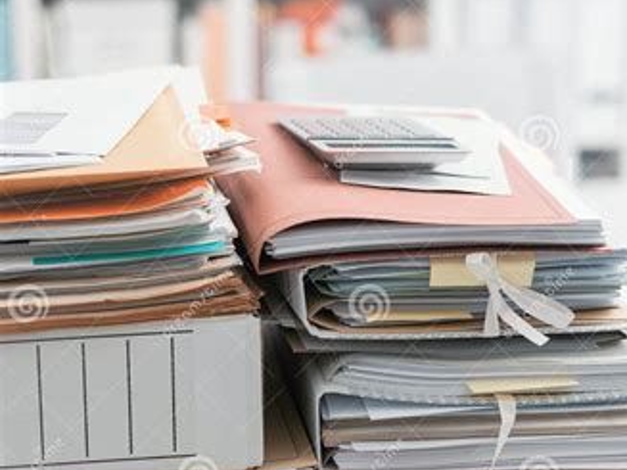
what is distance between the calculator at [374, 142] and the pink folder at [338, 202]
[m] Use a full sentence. The real-world distance between the calculator at [374, 142] and the pink folder at [338, 202] is approximately 0.08 m.
